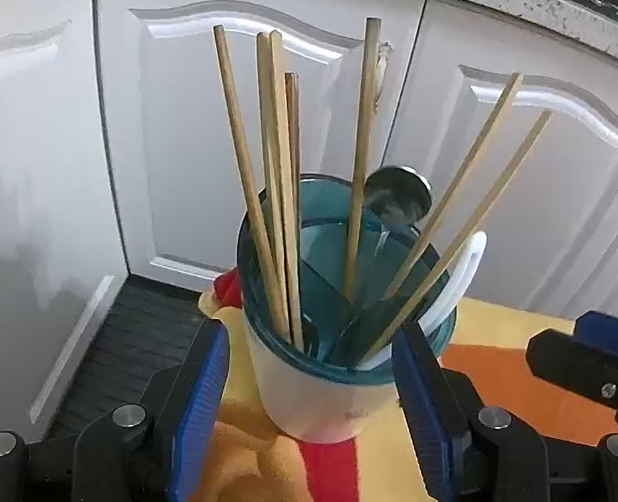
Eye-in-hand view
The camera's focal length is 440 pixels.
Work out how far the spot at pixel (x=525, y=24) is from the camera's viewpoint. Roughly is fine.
Approximately 45cm.
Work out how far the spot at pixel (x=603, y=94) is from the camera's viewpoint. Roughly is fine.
Approximately 48cm.
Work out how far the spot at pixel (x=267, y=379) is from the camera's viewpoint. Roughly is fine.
Approximately 24cm.
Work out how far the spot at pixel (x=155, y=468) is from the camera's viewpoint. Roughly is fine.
Approximately 7cm.
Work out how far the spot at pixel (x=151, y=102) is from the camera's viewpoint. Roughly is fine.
Approximately 62cm.
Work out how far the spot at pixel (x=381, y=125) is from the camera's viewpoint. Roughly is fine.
Approximately 59cm.
